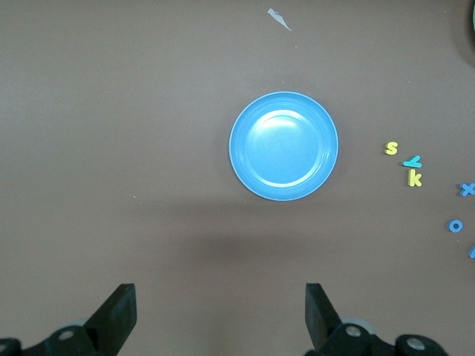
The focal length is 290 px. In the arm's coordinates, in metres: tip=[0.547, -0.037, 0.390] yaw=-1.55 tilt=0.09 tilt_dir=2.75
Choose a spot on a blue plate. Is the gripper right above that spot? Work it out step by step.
Blue plate: at (284, 137)
Going straight down, the gripper lands at: (241, 181)
Error right in the image ≈ 0.081 m
Error up in the image ≈ 0.078 m
Image right, in the arm's axes = (cos(yaw), sin(yaw)) = (cos(-1.55), sin(-1.55)) = (0.021, -1.000)
Image up, in the arm's axes = (-sin(yaw), cos(yaw)) = (1.000, 0.021)
Move = error right * image right + error up * image up = 0.081 * (0.021, -1.000) + 0.078 * (1.000, 0.021) = (0.080, -0.079) m
New position = tip + move = (0.547, -0.037) + (0.080, -0.079) = (0.627, -0.116) m
Length of the move = sqrt(0.080^2 + (-0.079)^2) = 0.112 m
Lined up (within 0.02 m)? 0.112 >= 0.02, so no
